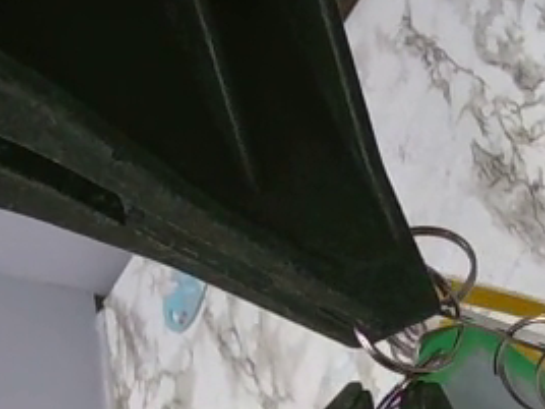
The spot at pixel (17,306) is farther from the camera than the spot at pixel (224,3) by 31 in.
The spot at pixel (521,348) is farther from the camera than the spot at pixel (31,80) by 1 in.
The spot at pixel (76,357) is farther from the camera than the spot at pixel (251,169) by 31 in.
